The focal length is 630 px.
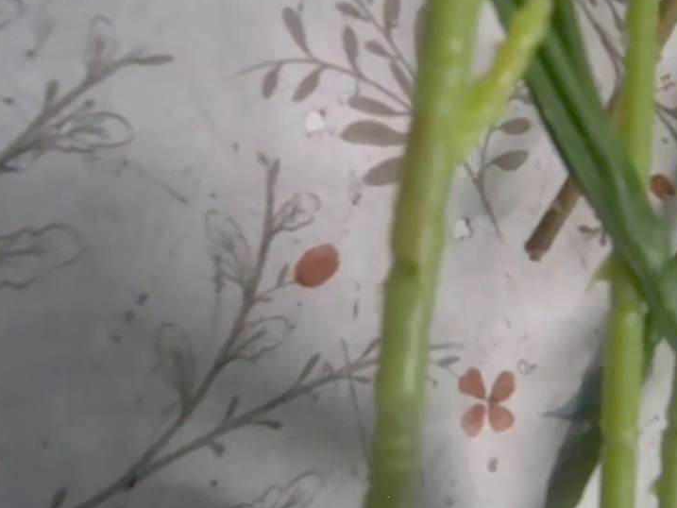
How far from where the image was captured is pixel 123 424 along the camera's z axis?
0.10 meters

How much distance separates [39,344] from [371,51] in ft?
0.22

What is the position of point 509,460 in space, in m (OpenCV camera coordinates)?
(0.032, 0.035, 0.112)

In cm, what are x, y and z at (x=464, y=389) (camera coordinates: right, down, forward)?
(2.3, 2.3, 11.1)

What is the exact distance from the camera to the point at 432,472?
0.11m

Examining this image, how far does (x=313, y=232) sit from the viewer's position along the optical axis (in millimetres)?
108

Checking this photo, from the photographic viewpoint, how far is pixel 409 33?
0.376 feet

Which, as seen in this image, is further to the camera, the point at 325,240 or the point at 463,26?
the point at 325,240

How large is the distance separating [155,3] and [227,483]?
0.232 ft

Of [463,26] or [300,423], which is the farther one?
[300,423]

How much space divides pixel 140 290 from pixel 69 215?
0.046ft

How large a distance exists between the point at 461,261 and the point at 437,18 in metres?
0.07

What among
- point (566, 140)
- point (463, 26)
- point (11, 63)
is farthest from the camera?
point (11, 63)

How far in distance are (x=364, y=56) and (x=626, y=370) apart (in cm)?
6.6

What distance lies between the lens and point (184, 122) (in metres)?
0.10

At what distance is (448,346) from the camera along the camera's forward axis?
0.11 meters

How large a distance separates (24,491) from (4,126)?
0.158 feet

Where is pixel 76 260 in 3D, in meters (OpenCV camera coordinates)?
(-0.037, 0.001, 0.099)

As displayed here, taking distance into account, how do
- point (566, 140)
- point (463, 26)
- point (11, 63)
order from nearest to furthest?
1. point (463, 26)
2. point (566, 140)
3. point (11, 63)

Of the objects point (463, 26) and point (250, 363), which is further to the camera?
point (250, 363)

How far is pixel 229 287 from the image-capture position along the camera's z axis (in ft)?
0.34

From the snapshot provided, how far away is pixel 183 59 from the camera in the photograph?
0.346 feet

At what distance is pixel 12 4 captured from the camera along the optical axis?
100 mm
